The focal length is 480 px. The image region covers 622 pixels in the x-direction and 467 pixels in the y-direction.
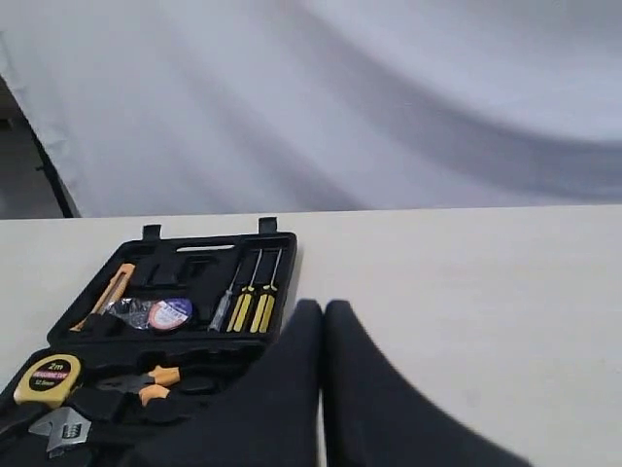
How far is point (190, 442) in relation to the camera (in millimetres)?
57

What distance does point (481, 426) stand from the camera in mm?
427

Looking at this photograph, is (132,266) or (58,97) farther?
(58,97)

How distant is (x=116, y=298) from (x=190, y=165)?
590mm

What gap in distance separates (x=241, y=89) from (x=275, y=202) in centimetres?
28.0

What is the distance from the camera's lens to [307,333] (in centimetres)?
9.6

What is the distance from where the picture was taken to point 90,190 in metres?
1.306

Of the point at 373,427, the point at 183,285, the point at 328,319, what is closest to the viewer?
the point at 373,427

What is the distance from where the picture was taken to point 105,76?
3.670ft

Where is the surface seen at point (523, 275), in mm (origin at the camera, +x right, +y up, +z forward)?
(266, -77, 602)

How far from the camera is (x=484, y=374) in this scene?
1.562 ft

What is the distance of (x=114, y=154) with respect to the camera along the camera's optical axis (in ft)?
4.013

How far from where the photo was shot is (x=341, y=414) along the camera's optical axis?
2.81 inches

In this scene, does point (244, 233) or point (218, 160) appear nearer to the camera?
point (244, 233)

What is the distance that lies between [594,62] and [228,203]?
0.818m

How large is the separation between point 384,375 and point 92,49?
1.200 meters

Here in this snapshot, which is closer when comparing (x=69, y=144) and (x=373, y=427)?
(x=373, y=427)

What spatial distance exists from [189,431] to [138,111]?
1177mm

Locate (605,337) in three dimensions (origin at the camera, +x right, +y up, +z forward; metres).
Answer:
(0.305, -0.127, 0.499)

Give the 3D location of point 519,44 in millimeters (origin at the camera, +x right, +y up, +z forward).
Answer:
(368, 298, 849)

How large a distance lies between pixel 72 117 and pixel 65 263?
586mm

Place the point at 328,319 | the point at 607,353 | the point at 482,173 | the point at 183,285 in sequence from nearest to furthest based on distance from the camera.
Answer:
1. the point at 328,319
2. the point at 607,353
3. the point at 183,285
4. the point at 482,173

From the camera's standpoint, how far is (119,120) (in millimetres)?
1168
